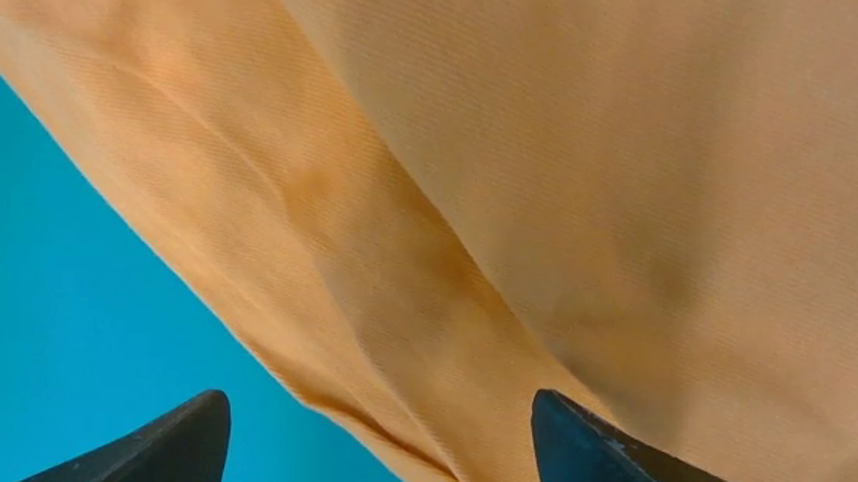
[request] How much lateral travel brings the tool tip in line with the spot at (546, 181)? In m, please. Use signs: + is right.
[reply] 0.040
[request] How far in the gripper's pointing direction does the spot at (546, 181) lie beyond the fingertips? In m, please.
[reply] 0.036
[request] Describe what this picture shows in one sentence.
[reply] A close-up of creased orange-tan fabric lying on a bright blue surface, with two dark gripper fingertips at the bottom edge.
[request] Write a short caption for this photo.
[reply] Gripper over orange-tan cloth on blue
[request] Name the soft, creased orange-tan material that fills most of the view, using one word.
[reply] Fabric
